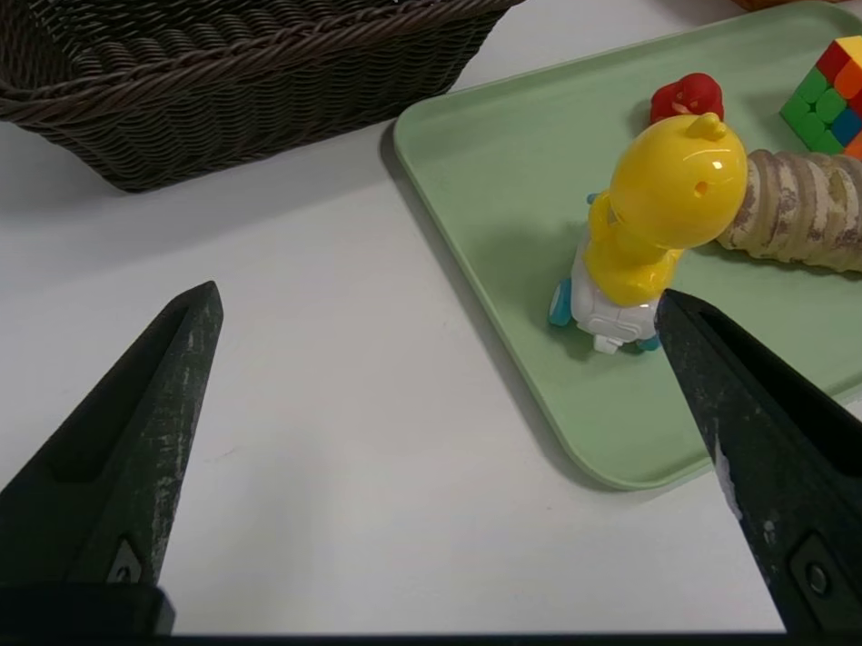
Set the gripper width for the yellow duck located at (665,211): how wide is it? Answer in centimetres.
Around 4.7 centimetres.
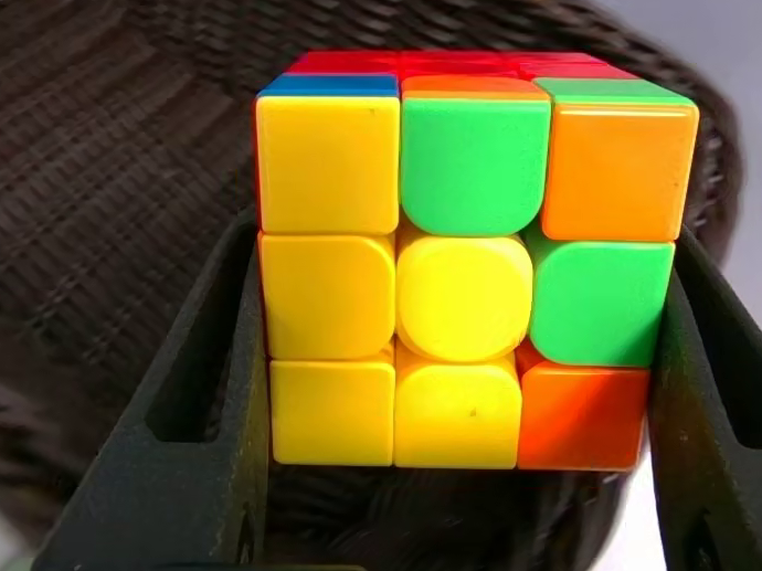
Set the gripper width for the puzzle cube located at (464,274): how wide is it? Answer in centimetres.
Around 2.0 centimetres.
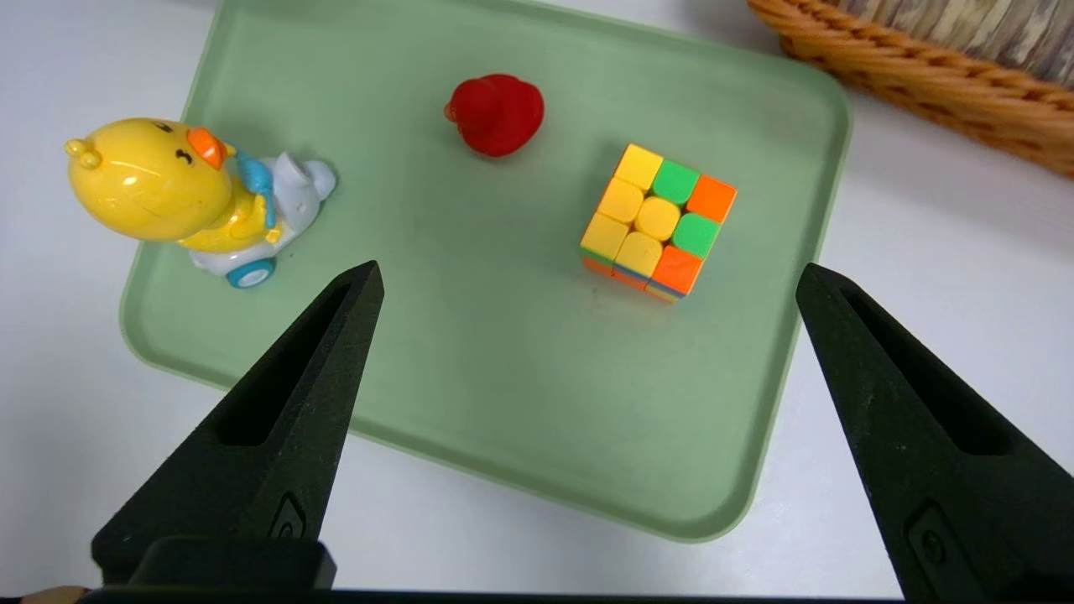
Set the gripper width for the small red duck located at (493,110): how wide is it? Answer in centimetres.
Around 4.5 centimetres.
